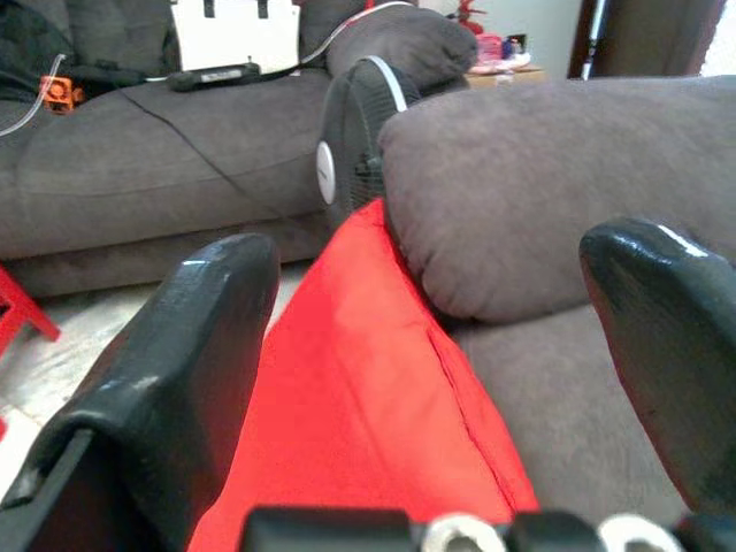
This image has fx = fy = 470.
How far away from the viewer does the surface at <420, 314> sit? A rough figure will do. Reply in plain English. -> The surface at <420, 314> sits about 39 cm away.
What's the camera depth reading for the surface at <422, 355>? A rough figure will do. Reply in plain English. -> Somewhere near 34 cm.
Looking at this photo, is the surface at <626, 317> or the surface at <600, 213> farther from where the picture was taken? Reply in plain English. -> The surface at <600, 213>, by depth.
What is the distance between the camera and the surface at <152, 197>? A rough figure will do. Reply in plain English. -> Roughly 95 cm.
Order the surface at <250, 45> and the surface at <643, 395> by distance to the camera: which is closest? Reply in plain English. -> Pretty sure it's the surface at <643, 395>.
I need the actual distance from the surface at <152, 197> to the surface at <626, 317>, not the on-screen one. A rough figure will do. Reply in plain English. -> They're about 100 cm apart.
